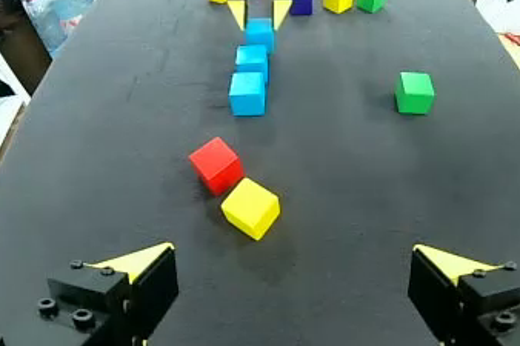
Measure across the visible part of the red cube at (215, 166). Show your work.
Actual size ≈ 3.5 cm
Opposite edges: (200, 179), (234, 152)
Apparent size = √((234 - 200)² + (179 - 152)²) = 43 px
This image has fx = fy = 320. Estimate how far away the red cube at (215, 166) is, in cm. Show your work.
Distance from the camera = focal length · actual size / apparent size = 320 · 3.5 / 43 = 26.0 cm
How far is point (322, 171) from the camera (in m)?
0.28
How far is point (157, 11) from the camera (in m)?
0.46
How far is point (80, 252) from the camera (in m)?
0.23
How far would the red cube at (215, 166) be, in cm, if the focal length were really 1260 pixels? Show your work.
Distance from the camera = focal length · actual size / apparent size = 1260 · 3.5 / 43 = 102.6 cm
